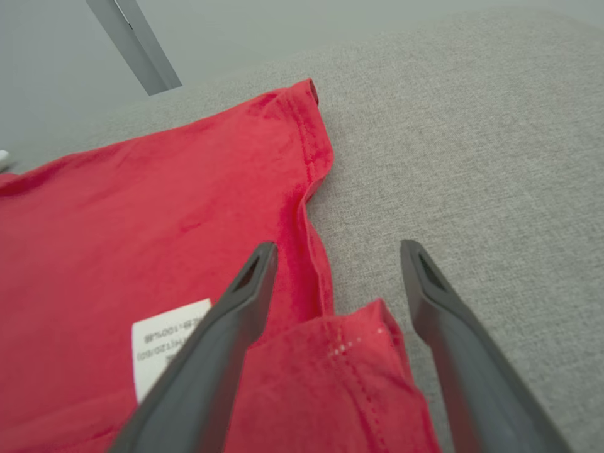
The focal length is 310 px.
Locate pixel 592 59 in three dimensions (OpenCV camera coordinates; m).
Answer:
(0.201, -0.117, 0.193)

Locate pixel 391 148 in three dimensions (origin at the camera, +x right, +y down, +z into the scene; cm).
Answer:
(5.0, -4.4, 17.0)

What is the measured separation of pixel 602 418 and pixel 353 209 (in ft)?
0.37

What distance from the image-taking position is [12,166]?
283 mm

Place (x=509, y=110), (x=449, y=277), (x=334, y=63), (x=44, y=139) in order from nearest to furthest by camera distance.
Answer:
(x=449, y=277) → (x=509, y=110) → (x=334, y=63) → (x=44, y=139)

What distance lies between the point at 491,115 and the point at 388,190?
0.08 meters

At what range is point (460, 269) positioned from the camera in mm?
117

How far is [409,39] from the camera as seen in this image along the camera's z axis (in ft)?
0.88

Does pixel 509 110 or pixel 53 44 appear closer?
pixel 509 110

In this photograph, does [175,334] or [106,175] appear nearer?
[175,334]

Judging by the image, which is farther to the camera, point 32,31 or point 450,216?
point 32,31

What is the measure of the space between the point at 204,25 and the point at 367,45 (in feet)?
1.30

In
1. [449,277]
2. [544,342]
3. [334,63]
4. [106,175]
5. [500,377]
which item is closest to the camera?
[500,377]

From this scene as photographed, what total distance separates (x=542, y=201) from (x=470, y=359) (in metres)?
0.10

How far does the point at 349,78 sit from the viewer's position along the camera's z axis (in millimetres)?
236

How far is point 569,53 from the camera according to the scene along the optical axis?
7.92 inches

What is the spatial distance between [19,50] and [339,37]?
57.8 cm

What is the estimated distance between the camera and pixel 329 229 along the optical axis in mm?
144

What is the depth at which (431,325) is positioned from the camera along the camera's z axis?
0.258 ft

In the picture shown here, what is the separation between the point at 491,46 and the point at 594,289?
0.21 m

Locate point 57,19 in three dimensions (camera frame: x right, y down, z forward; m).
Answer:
(-0.416, -0.352, 0.536)

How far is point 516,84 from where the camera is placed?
0.19 meters

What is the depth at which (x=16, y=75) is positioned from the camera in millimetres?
599
